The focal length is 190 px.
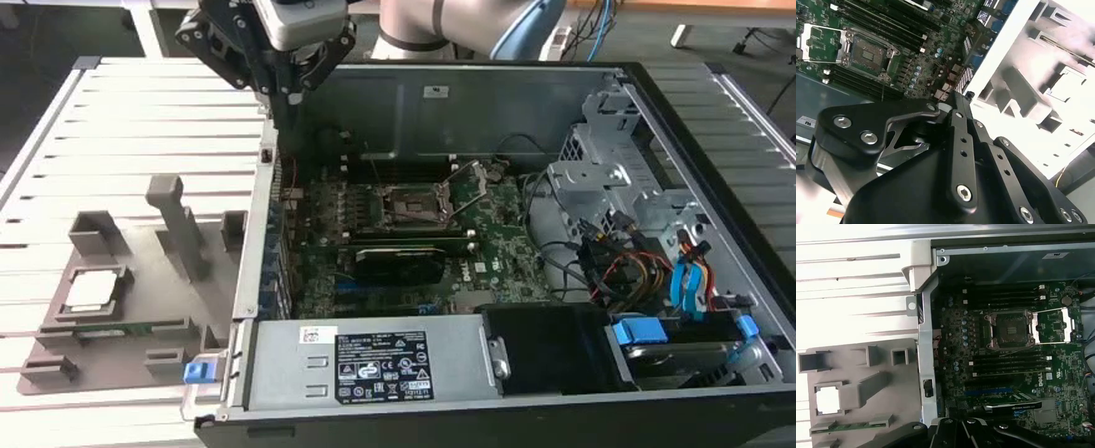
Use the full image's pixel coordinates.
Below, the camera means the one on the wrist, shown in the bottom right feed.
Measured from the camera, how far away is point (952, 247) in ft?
0.694

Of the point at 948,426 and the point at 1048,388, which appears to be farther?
the point at 1048,388

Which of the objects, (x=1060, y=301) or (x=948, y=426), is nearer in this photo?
(x=948, y=426)

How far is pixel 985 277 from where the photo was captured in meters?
0.334

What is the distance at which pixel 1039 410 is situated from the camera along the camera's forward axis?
1.148 ft

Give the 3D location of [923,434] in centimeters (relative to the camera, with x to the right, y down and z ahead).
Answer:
(-1.2, 5.4, 10.2)

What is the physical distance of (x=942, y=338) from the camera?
1.170 feet

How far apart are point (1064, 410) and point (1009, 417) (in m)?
0.110

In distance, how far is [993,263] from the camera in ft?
0.860

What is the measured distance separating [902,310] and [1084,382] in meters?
0.388

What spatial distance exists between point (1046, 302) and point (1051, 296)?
16 millimetres

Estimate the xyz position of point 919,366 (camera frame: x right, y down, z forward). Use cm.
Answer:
(-2.9, 3.1, 20.4)

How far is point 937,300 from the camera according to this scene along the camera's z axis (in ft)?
1.184

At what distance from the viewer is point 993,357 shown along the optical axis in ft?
1.170

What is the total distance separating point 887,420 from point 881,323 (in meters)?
0.187

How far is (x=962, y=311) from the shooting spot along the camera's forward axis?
361mm

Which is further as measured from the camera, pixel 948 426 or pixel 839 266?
pixel 839 266

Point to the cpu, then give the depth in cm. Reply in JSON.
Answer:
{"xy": [828, 400], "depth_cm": 34.4}
